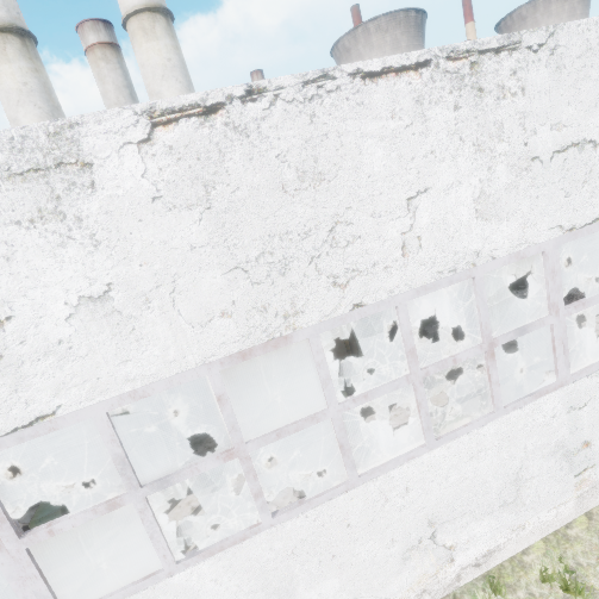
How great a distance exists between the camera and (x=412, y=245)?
504cm

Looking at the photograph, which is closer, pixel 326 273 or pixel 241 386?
pixel 326 273

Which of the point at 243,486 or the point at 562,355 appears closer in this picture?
the point at 562,355

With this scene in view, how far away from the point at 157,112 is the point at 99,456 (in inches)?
390

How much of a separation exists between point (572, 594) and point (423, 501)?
8.82 feet

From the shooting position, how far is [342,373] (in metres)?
12.3

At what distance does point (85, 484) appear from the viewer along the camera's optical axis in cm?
1053

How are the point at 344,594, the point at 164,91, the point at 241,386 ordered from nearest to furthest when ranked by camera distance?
the point at 344,594
the point at 241,386
the point at 164,91

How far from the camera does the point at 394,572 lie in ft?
18.7

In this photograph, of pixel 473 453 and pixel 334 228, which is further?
pixel 473 453

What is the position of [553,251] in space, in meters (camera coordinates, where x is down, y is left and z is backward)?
(-0.72, -3.88, -5.77)

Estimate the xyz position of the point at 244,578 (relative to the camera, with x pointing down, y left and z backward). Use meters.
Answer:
(3.76, 0.73, -4.98)

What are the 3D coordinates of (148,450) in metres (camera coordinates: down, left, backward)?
(4.39, 4.36, -10.92)

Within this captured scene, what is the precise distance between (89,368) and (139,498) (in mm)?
1709

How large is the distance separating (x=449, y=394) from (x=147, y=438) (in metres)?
9.14

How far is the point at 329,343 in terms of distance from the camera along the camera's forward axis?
39.4ft

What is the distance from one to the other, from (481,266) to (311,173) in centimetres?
281

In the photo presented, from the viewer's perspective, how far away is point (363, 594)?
5587 millimetres

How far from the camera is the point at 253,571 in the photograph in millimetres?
5004

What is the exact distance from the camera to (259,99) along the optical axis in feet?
14.0

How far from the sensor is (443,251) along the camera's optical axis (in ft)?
17.0

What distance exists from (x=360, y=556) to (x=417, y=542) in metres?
0.98

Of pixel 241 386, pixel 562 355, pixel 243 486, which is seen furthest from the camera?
pixel 241 386
